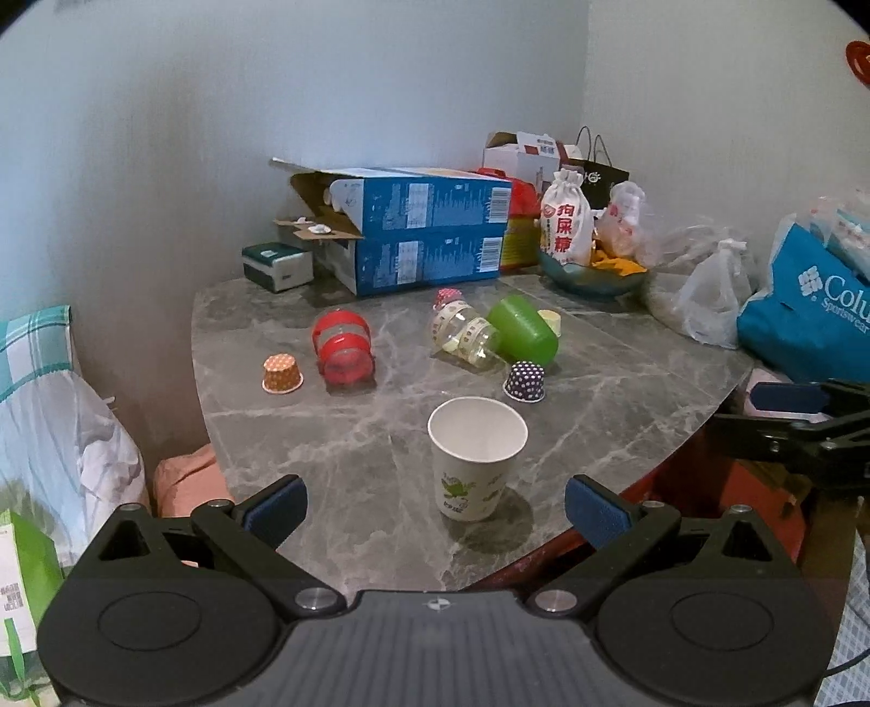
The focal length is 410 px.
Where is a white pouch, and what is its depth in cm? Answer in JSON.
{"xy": [566, 214], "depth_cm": 68.9}
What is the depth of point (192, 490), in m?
0.695
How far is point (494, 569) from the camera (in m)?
0.275
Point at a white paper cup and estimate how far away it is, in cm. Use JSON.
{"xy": [478, 438], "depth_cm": 31.7}
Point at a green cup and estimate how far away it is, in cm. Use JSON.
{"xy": [527, 337], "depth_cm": 48.6}
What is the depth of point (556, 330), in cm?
59.6
